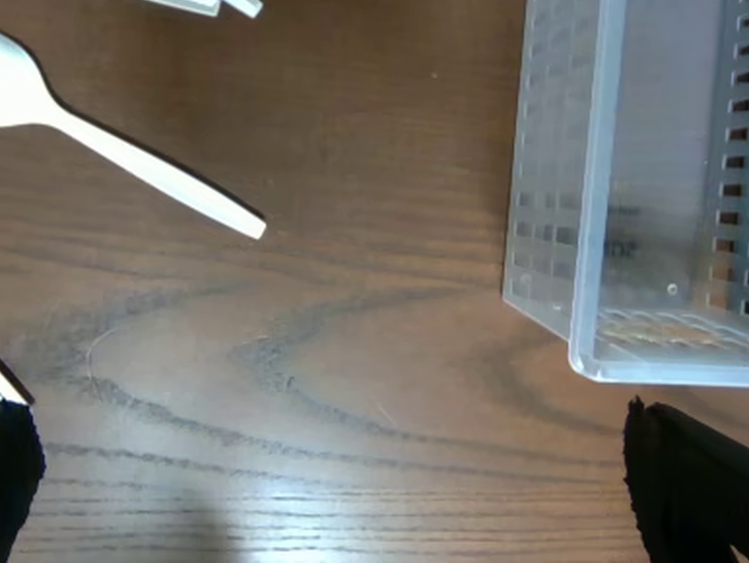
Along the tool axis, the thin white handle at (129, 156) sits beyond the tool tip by 183 millimetres.
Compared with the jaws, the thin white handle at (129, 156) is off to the left.
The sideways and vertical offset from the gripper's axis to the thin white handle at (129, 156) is 84 millimetres left and 24 millimetres down.
